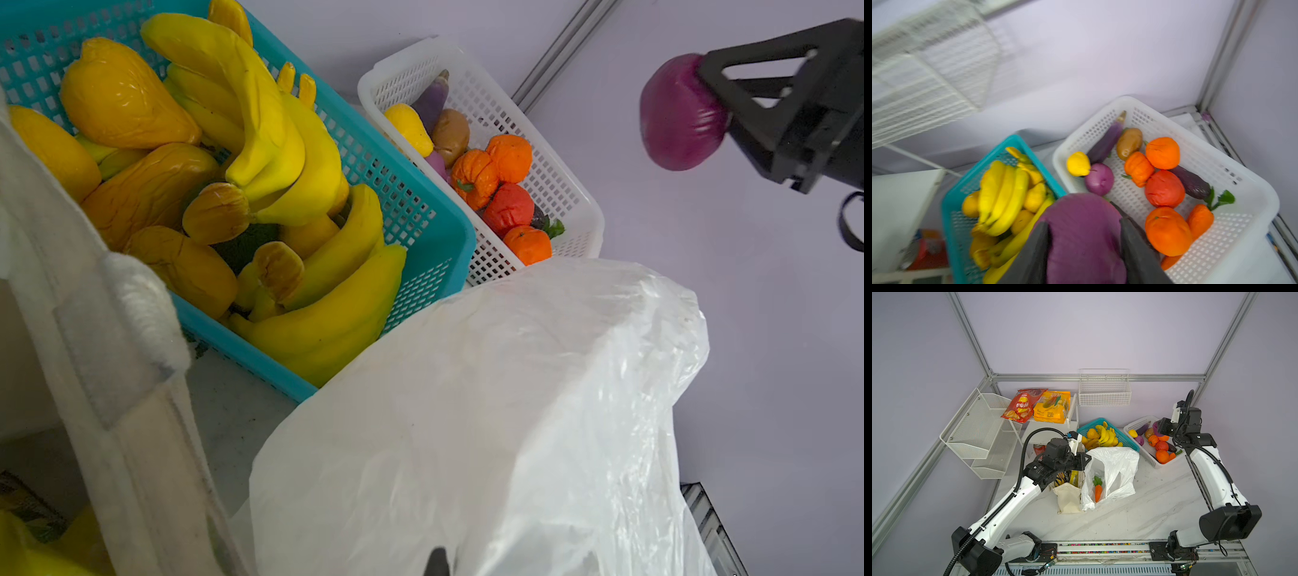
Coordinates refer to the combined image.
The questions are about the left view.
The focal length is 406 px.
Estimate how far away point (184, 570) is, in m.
0.11
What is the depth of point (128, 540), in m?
0.13
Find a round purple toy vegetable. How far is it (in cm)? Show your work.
Location: (679, 121)
Opposite edges: (657, 70), (702, 162)
Size in pixels = √((702 - 657)² + (162 - 70)²) = 102 px
Actual size ≈ 7.4 cm
Depth = focal length × actual size / size in pixels = 406 × 7.4 / 102 = 29.5 cm
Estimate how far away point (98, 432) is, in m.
0.13
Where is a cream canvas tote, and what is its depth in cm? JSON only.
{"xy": [129, 424], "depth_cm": 11.6}
